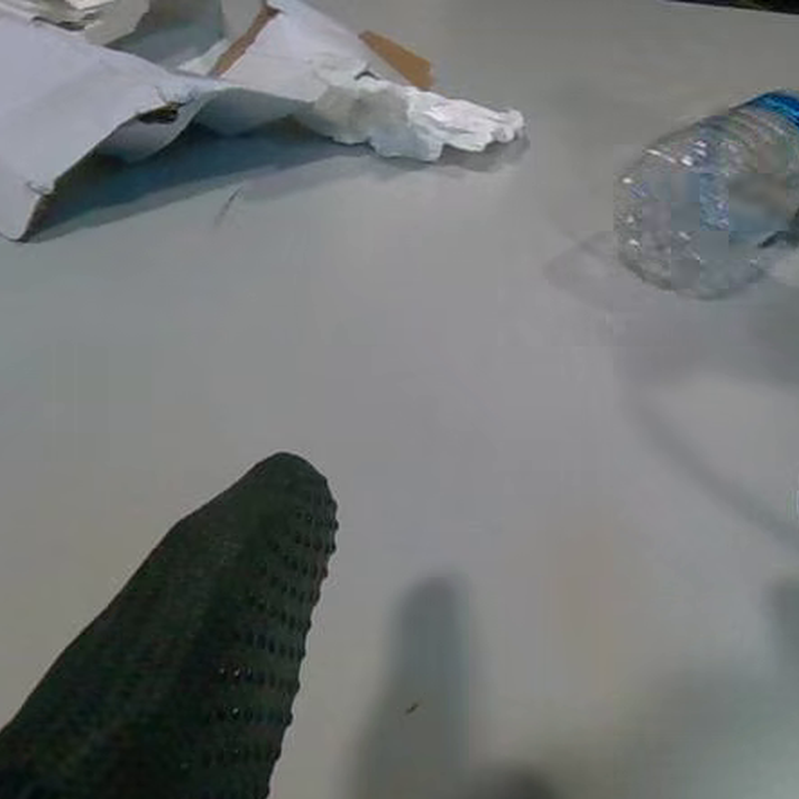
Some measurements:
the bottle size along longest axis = 8.7 centimetres
